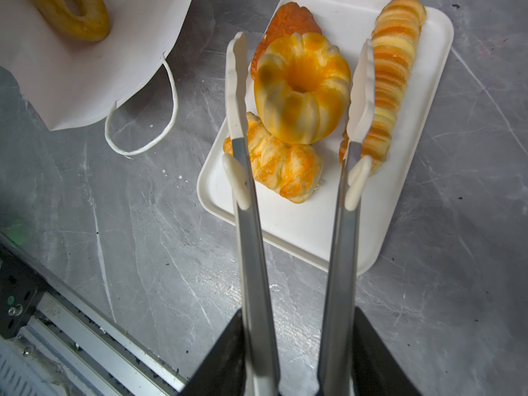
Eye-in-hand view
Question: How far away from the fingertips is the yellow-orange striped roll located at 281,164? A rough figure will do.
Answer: 146 millimetres.

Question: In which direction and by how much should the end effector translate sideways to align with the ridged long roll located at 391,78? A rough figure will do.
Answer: 100 millimetres to the right.

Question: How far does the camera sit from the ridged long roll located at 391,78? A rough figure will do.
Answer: 231 millimetres.

